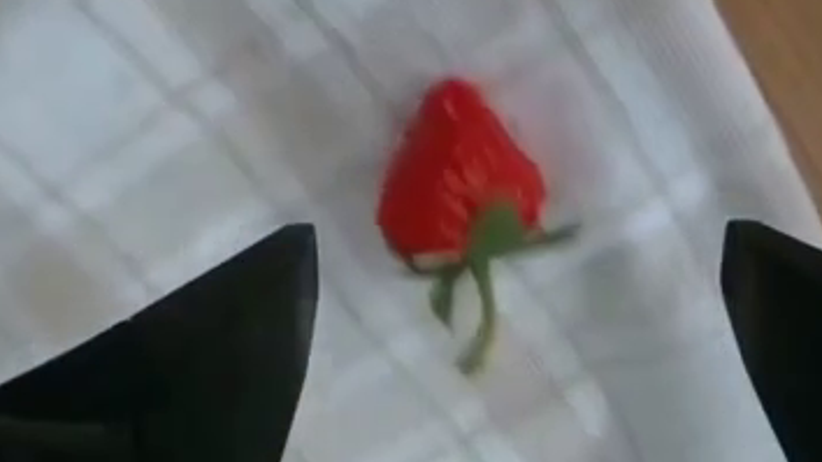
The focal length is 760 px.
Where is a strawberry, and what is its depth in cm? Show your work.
Position in the image: (453, 189)
Endpoints: (404, 259), (541, 175)
Apparent size = √((541 − 404)² + (259 − 175)²) = 161 px
True size ≈ 3.0 cm
Distance = focal length × true size ÷ apparent size = 760 × 3.0 ÷ 161 = 14.2 cm
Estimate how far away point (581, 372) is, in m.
0.177
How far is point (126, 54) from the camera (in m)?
0.153
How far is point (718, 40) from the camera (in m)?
0.145
